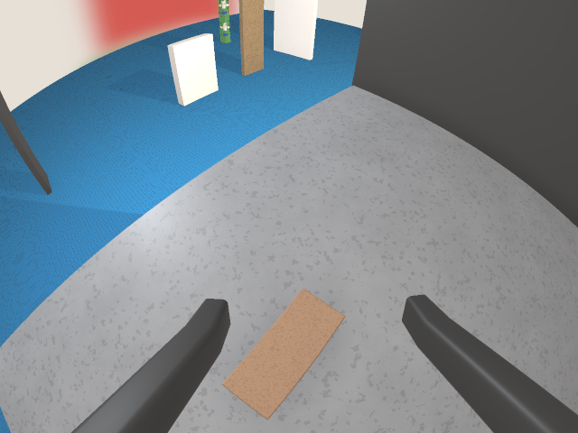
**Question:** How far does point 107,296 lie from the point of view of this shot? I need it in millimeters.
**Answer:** 219 millimeters

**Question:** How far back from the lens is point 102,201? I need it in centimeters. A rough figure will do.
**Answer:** 109 centimeters

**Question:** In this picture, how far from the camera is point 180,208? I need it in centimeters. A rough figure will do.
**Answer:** 29 centimeters

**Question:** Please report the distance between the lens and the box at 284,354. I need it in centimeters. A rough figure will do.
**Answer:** 17 centimeters

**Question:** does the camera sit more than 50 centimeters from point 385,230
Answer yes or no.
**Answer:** no

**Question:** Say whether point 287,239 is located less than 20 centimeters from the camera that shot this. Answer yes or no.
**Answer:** no

